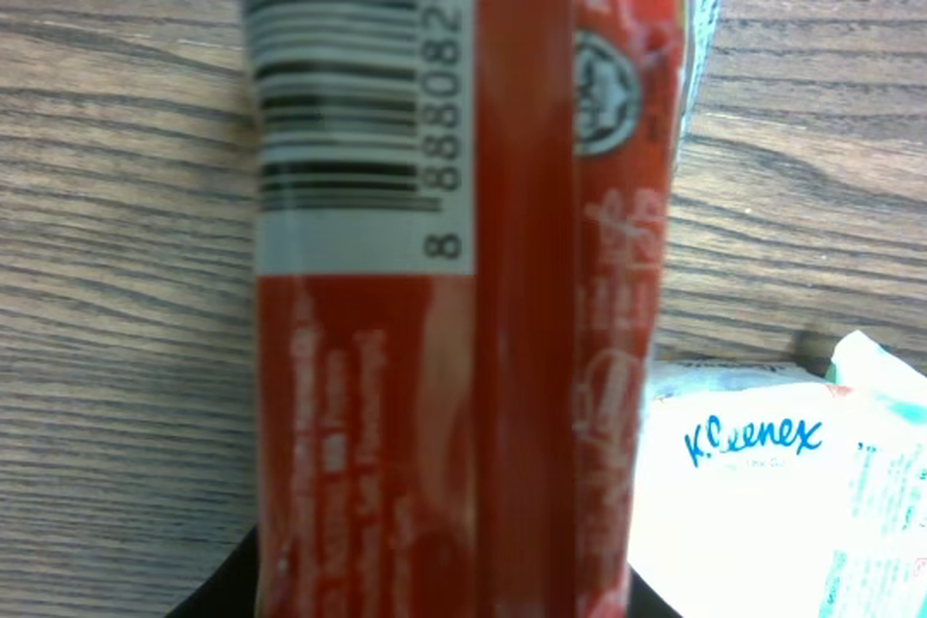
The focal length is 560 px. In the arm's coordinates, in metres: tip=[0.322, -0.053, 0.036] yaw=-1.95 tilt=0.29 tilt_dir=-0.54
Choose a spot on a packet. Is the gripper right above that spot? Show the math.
Packet: pixel (469, 119)
Where the gripper would land: (397, 416)
Gap right in the picture ≈ 0.005 m
Gap up in the picture ≈ 0.059 m
Picture right, in the arm's axes = (cos(yaw), sin(yaw)) = (cos(-1.95), sin(-1.95)) = (-0.370, -0.929)
Picture up, in the arm's axes = (-sin(yaw), cos(yaw)) = (0.929, -0.370)
Move = gap right × picture right + gap up × picture up = 0.005 × (-0.370, -0.929) + 0.059 × (0.929, -0.370) = (0.053, -0.026) m
New position = tip + move = (0.322, -0.053) + (0.053, -0.026) = (0.375, -0.079) m
Length of the move = √(0.053² + (-0.026)²) = 0.059 m
Lined up (within 0.02 m)? 0.059 ≥ 0.02, so no
